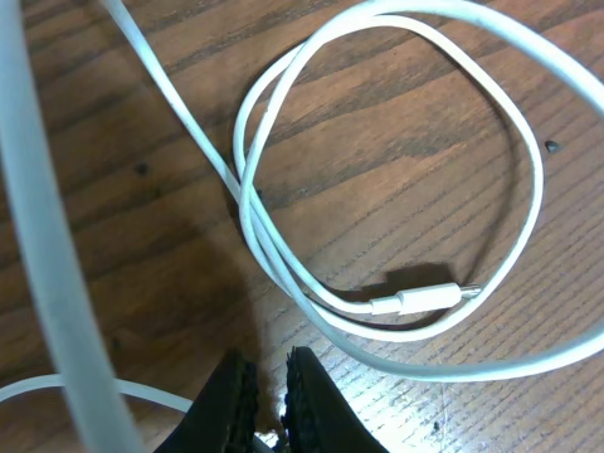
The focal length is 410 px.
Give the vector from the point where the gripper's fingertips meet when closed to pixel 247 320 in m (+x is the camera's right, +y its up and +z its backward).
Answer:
(-0.007, 0.008, -0.017)

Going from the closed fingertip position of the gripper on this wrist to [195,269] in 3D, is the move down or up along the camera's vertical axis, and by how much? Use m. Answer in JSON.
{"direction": "up", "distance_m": 0.022}

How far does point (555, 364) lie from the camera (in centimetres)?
13.7

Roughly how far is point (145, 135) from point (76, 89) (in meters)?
0.021

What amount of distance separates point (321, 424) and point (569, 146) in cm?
12.7

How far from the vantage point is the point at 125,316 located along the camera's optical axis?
103 millimetres

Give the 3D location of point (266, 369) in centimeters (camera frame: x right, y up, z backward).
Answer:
(-1.0, -4.0, -11.3)

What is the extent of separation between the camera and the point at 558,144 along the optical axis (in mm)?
138

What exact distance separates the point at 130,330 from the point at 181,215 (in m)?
0.033

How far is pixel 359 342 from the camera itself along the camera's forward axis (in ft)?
0.393

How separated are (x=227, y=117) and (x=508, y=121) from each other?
0.088 m

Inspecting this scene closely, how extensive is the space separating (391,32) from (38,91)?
100mm

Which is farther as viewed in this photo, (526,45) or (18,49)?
(526,45)

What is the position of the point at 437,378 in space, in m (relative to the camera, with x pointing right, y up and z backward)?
(0.040, -0.046, -0.126)

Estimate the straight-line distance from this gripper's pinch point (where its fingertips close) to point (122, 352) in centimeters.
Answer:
3.9

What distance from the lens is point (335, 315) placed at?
4.62 inches

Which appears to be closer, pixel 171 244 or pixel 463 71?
pixel 171 244

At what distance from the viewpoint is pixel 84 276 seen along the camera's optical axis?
0.330ft

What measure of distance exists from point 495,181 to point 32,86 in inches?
5.29

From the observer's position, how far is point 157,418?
10.5 centimetres

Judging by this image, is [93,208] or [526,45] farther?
[526,45]

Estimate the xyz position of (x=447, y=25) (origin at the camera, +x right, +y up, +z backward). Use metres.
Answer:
(0.044, 0.061, -0.128)

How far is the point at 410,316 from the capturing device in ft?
0.407

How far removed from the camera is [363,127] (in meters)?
0.121

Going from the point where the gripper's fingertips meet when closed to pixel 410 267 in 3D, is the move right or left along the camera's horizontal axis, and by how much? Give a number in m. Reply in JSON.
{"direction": "right", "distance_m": 0.041}
